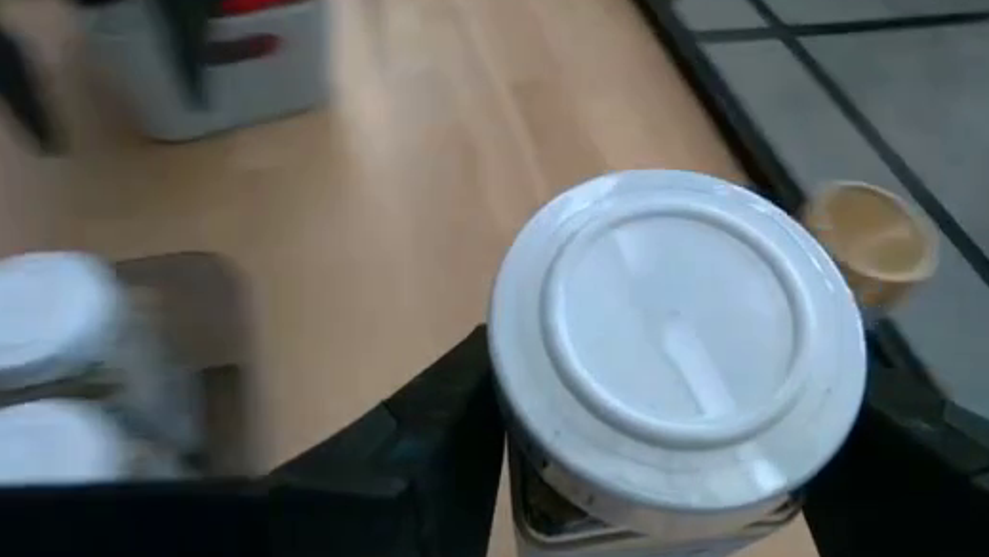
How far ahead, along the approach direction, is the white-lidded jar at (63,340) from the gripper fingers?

That'd be 7.3 cm.

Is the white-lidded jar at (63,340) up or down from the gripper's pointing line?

For pointing at the white-lidded jar at (63,340), the required vertical shift in the end effector's frame is down.

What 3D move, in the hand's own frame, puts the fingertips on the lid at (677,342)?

0.2 cm to the right, 2.2 cm up and 3.5 cm back, relative to the hand.

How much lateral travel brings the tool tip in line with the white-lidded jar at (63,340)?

Around 16.8 cm to the left.

